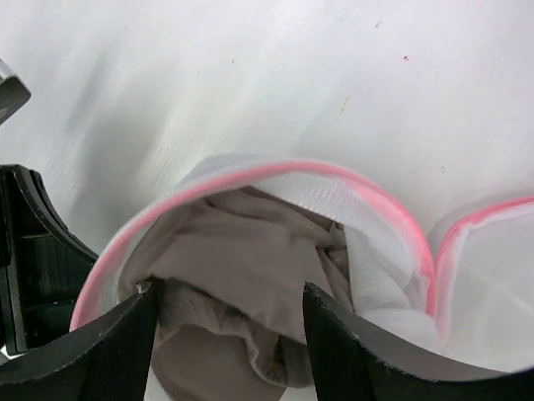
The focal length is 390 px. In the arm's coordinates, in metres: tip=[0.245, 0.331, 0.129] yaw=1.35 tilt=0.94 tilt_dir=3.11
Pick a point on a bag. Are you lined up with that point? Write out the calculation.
Bag: at (387, 242)
Where the gripper would land if it went straight down: (242, 287)
Offset right in the image ~ 0.068 m
Offset up in the image ~ 0.020 m
Image right, in the arm's axes = (cos(yaw), sin(yaw)) = (cos(1.35), sin(1.35)) = (0.219, 0.976)
Image up, in the arm's axes = (-sin(yaw), cos(yaw)) = (-0.976, 0.219)
Move = offset right * image right + offset up * image up = 0.068 * (0.219, 0.976) + 0.020 * (-0.976, 0.219) = (-0.005, 0.071) m
New position = tip + move = (0.245, 0.331) + (-0.005, 0.071) = (0.240, 0.402) m
Length of the move = sqrt((-0.005)**2 + 0.071**2) = 0.071 m
Lined up (within 0.02 m)? 0.071 >= 0.02, so no
